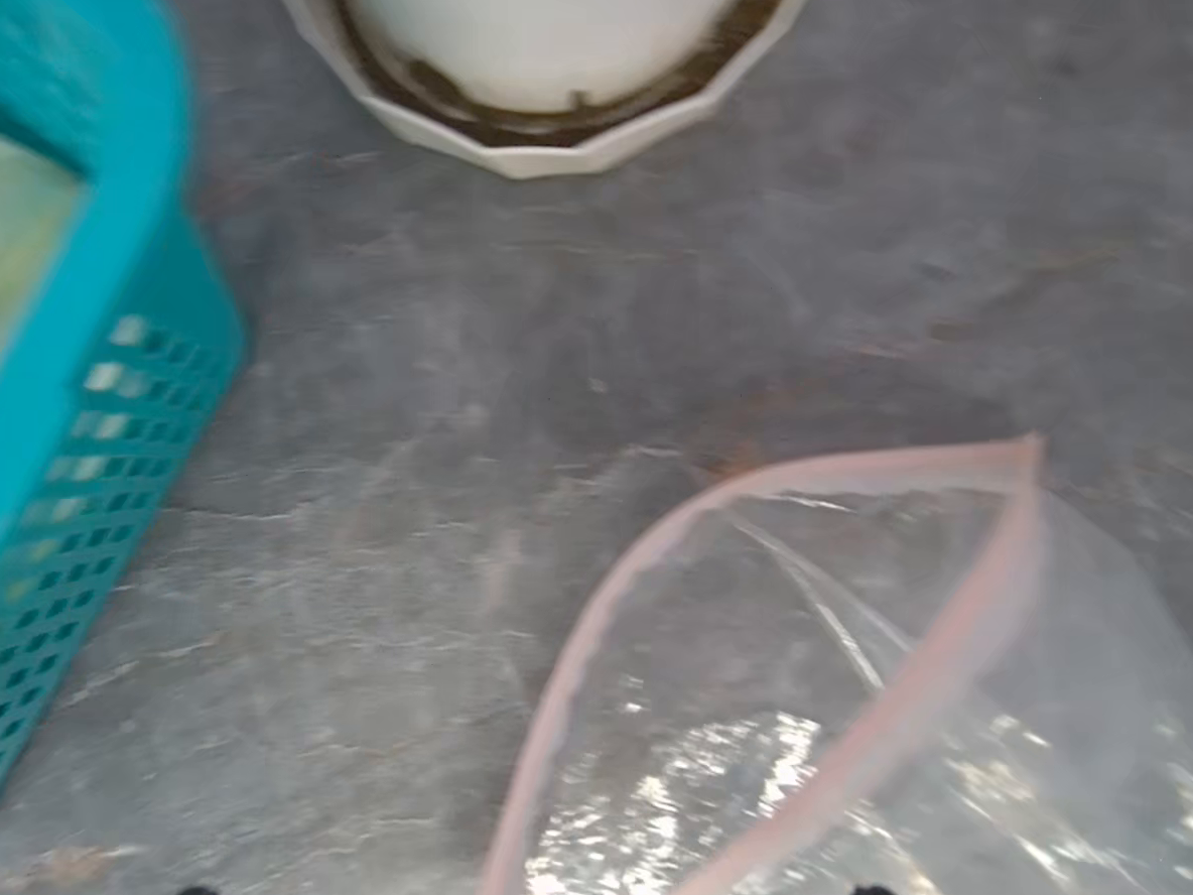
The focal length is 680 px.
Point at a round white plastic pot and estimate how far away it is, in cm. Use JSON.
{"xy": [545, 36], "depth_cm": 16.7}
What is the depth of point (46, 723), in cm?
22.6
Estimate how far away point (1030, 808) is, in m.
0.197
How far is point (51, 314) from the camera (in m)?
0.115
